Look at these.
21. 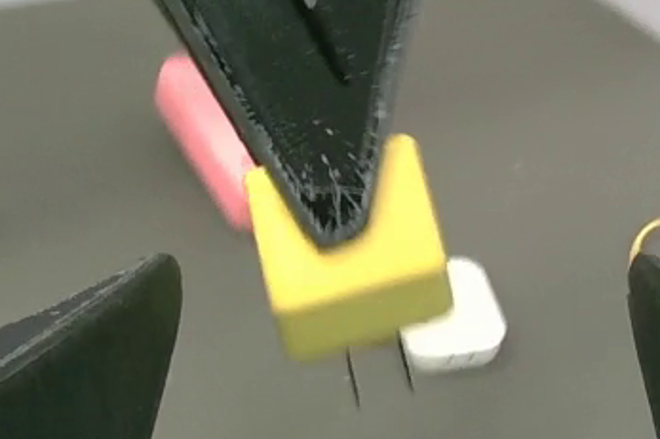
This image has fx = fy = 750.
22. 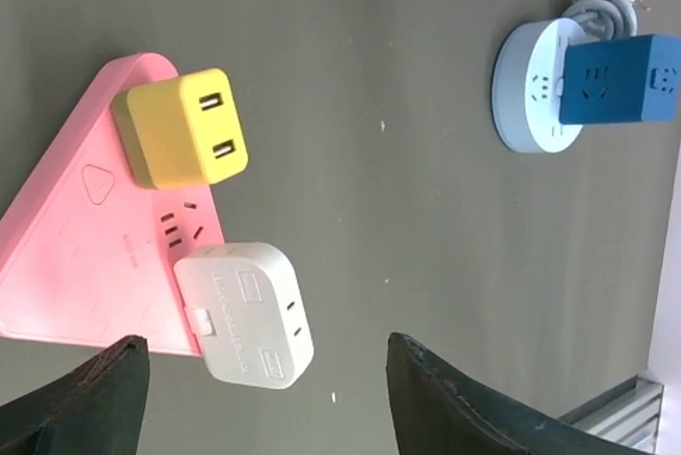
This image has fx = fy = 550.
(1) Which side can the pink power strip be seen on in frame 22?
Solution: left
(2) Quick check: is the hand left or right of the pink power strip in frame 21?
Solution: right
